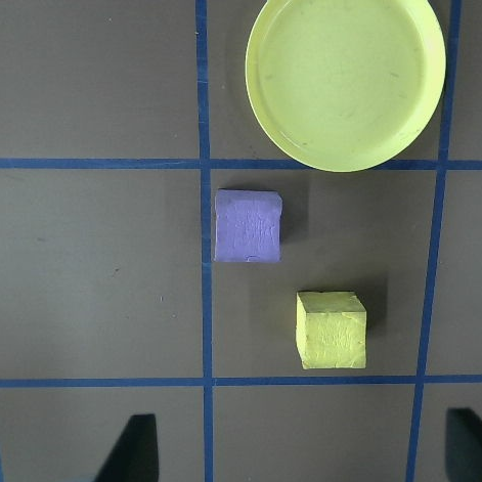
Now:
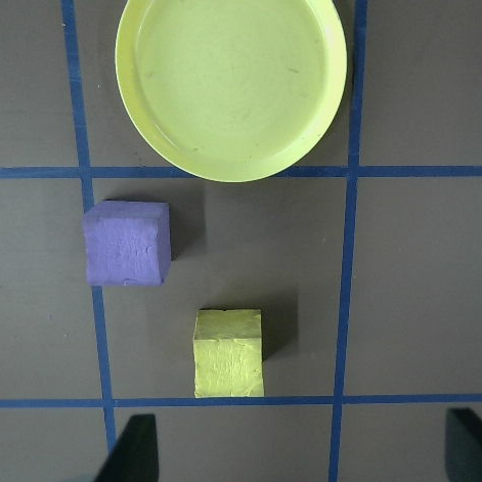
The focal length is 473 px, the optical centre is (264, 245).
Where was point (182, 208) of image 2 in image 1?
[289, 197]
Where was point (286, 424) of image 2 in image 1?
[370, 402]
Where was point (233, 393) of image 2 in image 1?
[338, 364]
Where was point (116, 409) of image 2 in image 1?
[215, 388]
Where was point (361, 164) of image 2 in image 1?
[450, 158]
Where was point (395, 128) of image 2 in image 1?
[480, 126]
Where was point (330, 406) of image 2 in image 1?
[412, 384]
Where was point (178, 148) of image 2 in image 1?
[291, 142]
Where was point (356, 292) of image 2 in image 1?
[441, 275]
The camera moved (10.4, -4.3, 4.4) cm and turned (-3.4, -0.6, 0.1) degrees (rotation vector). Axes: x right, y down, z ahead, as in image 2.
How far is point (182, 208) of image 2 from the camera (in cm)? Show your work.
Same point in image 1: (289, 197)
Lens distortion: small
Without the rotation = (289, 197) rotated by (3.4, 0.6, -0.1) degrees = (294, 168)
Shift in x = 294 - 182 = 112 px
Pixels from centre = 294 - 264 = 30 px
Depth = (focal length * move right - pixels from centre * move ahead) / shift = (473 * 10.4 - 30 * 4.4) / 112 = (4919.2 - 132) / 112 = 4787.2 / 112 = 42.7 cm
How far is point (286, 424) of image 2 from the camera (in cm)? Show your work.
Same point in image 1: (370, 402)
Lens distortion: small
Without the rotation = (370, 402) rotated by (3.4, 0.6, -0.1) degrees = (374, 372)
Shift in x = 374 - 286 = 88 px
Pixels from centre = 374 - 264 = 110 px
Depth = (focal length * move right - pixels from centre * move ahead) / shift = (473 * 10.4 - 110 * 4.4) / 88 = (4919.2 - 484) / 88 = 4435.2 / 88 = 50.4 cm
